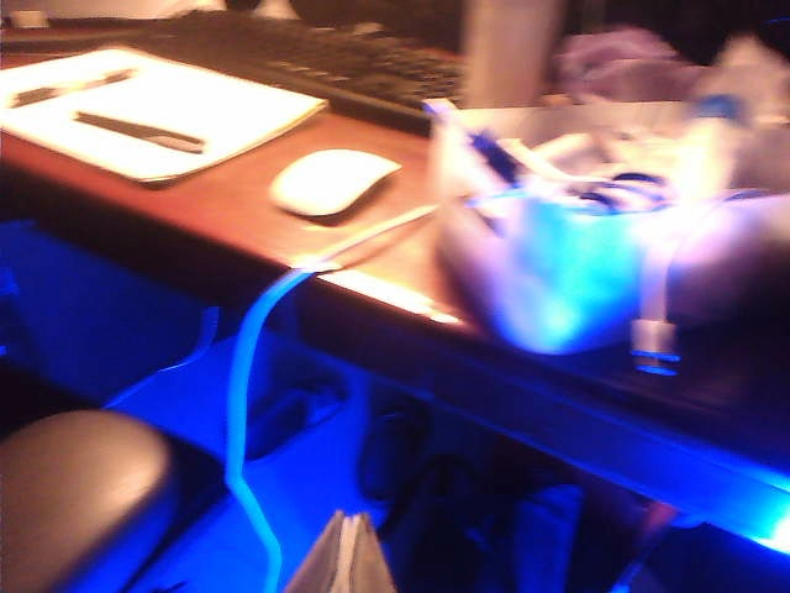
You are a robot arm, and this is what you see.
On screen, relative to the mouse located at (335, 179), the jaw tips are lower.
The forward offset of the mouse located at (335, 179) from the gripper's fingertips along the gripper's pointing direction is 0.36 metres.
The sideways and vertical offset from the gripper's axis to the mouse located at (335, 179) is 0.05 metres left and 0.05 metres down.
